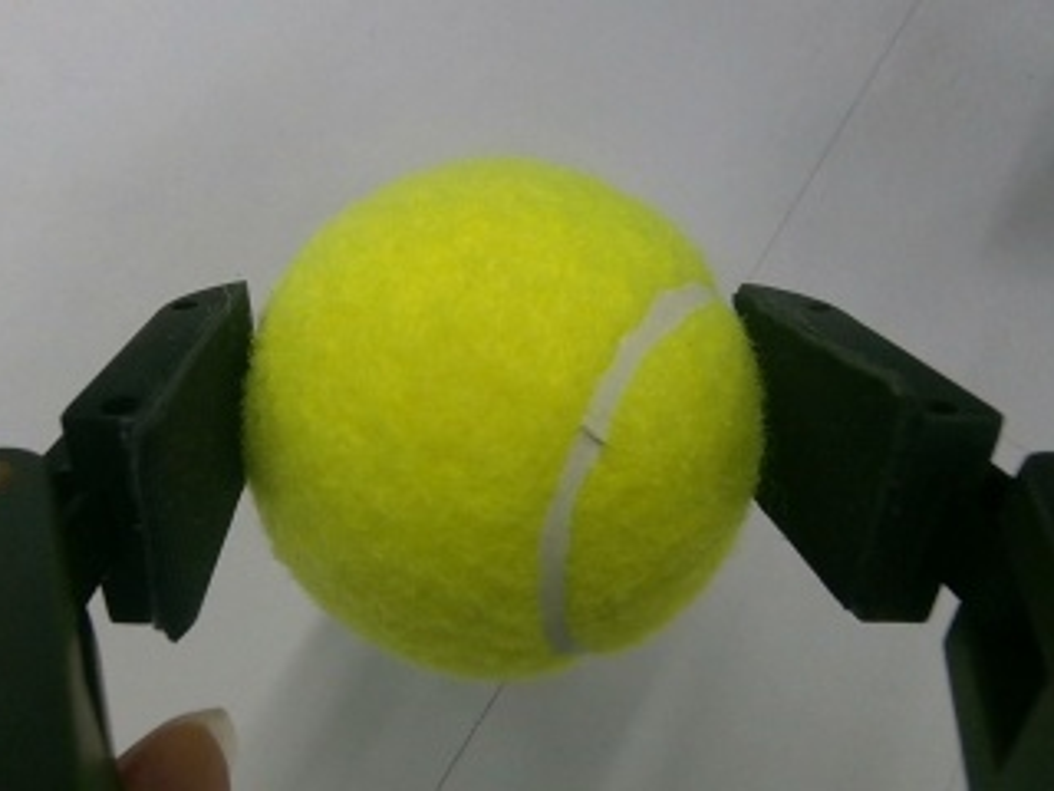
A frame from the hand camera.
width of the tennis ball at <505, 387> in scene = 6.5cm
